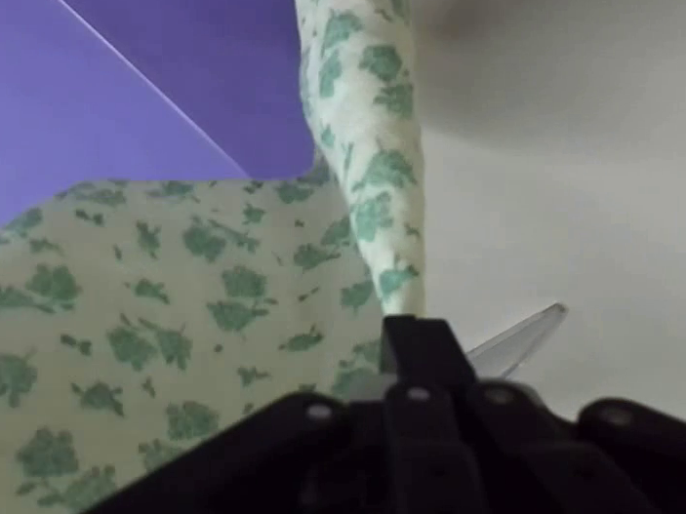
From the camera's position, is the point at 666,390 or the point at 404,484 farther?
the point at 666,390

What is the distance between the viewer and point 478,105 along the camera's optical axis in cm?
47.3

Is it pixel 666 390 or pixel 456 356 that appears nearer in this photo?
pixel 456 356

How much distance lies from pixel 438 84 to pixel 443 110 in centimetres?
1.7

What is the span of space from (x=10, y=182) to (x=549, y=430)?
19.67 inches

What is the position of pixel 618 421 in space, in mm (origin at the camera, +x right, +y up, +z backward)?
(45, -27, -121)

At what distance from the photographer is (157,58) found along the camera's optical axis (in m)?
0.470

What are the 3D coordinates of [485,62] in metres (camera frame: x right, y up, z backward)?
(0.088, 0.121, -0.460)

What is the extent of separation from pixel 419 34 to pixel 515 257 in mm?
173

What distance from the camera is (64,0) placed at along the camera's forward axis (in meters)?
0.456

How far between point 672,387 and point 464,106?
0.928 ft

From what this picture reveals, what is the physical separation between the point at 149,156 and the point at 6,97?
0.107 m

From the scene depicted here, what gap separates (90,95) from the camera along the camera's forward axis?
486 millimetres

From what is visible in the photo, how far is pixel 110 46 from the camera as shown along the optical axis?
0.469m

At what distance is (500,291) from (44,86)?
1.167 feet

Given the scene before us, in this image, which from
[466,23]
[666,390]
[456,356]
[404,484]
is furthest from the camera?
[666,390]

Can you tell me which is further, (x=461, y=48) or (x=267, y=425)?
(x=461, y=48)

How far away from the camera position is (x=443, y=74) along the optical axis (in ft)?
1.524

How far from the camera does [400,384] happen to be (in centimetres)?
13.3

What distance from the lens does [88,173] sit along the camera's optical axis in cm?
51.2

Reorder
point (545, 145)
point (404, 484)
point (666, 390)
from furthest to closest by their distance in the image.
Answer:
point (666, 390), point (545, 145), point (404, 484)

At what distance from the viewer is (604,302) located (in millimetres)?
537

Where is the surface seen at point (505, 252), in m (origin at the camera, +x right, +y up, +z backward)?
(0.115, 0.003, -0.523)
